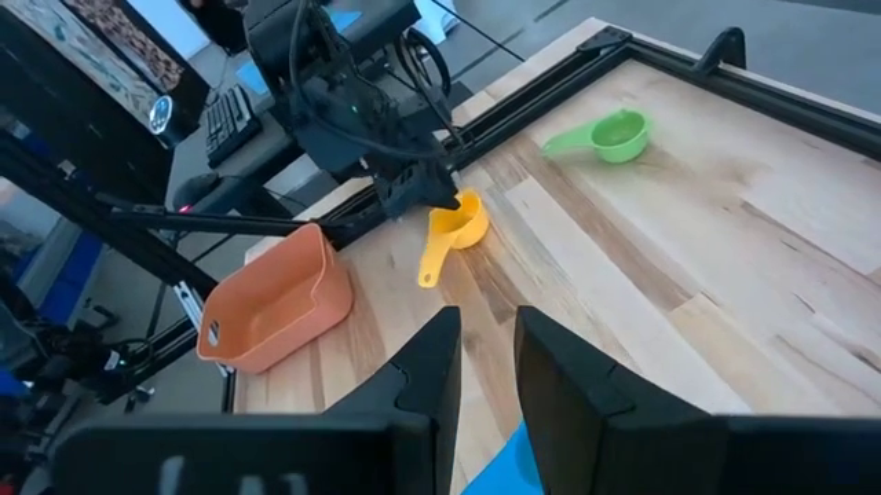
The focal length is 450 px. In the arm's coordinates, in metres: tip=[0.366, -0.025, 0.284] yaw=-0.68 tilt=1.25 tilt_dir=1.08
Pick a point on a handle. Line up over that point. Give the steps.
Handle: at (438, 245)
Where the gripper would land: below the image
Offset right in the image ≈ -0.154 m
Offset up in the image ≈ 0.343 m
Image right, in the arm's axes = (cos(yaw), sin(yaw)) = (cos(-0.68), sin(-0.68)) = (0.778, -0.629)
Image up, in the arm's axes = (-sin(yaw), cos(yaw)) = (0.629, 0.778)
Move = offset right * image right + offset up * image up = -0.154 * (0.778, -0.629) + 0.343 * (0.629, 0.778) = (0.096, 0.364) m
Target = tip + move = (0.366, -0.025) + (0.096, 0.364) = (0.462, 0.339) m
Distance to move = sqrt(0.096^2 + 0.364^2) = 0.376 m
Already lined up (within 0.02 m)? 0.376 >= 0.02, so no
